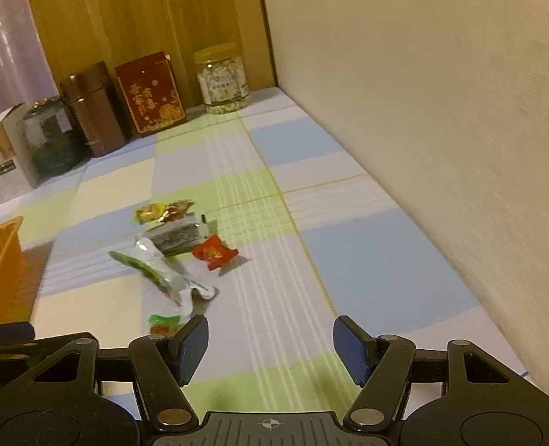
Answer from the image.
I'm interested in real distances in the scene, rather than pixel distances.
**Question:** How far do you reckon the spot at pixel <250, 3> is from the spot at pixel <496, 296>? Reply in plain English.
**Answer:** The distance from the spot at pixel <250, 3> to the spot at pixel <496, 296> is 0.720 metres.

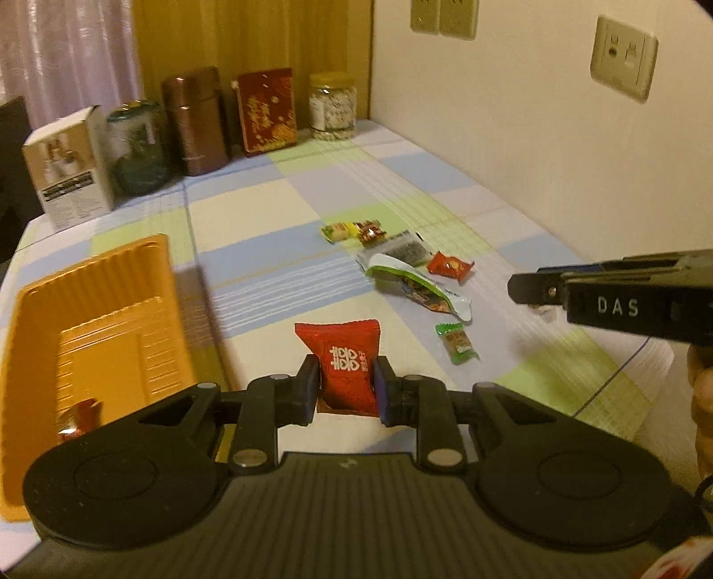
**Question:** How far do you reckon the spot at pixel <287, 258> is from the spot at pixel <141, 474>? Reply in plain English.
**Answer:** The distance from the spot at pixel <287, 258> to the spot at pixel <141, 474> is 0.349 metres.

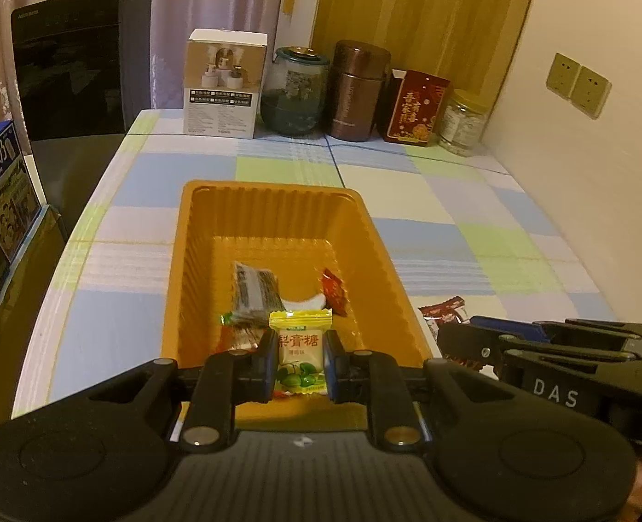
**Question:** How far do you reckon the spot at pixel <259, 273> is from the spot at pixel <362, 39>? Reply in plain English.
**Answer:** The distance from the spot at pixel <259, 273> to the spot at pixel <362, 39> is 0.558 metres.

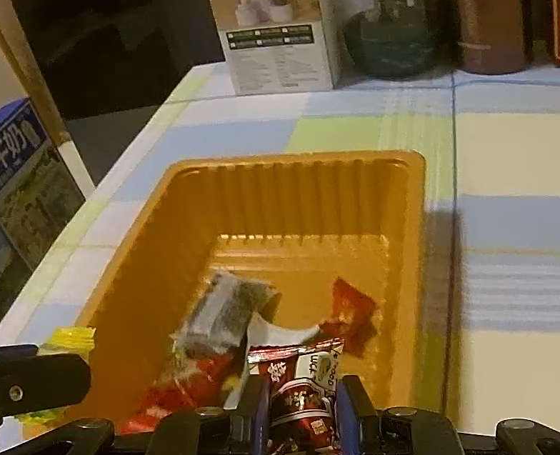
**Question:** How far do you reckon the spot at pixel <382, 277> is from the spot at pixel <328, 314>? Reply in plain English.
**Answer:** The distance from the spot at pixel <382, 277> to the spot at pixel <328, 314> is 0.051 metres.

